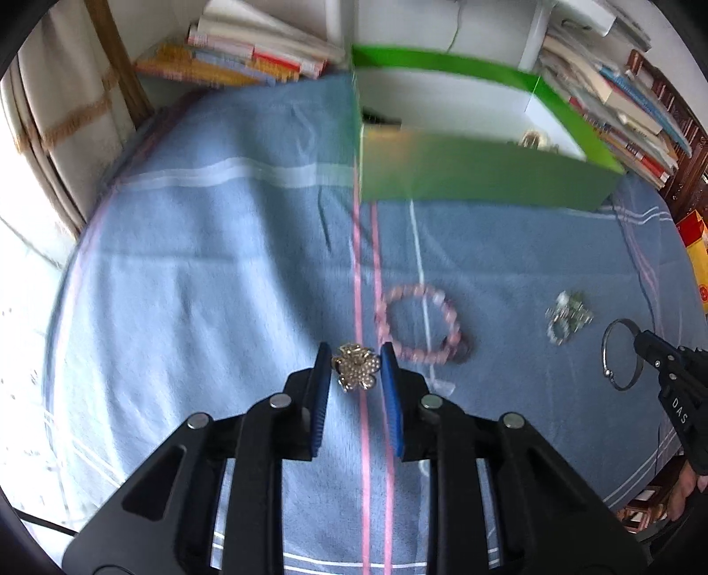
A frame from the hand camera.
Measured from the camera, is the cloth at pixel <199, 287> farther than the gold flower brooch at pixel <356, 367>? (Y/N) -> Y
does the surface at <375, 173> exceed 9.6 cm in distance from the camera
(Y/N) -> Y
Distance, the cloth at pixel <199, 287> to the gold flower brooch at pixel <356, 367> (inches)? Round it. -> 5 in
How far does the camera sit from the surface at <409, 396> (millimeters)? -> 80 mm
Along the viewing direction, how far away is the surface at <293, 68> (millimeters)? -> 290 mm
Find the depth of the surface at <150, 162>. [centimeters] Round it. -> 26 cm
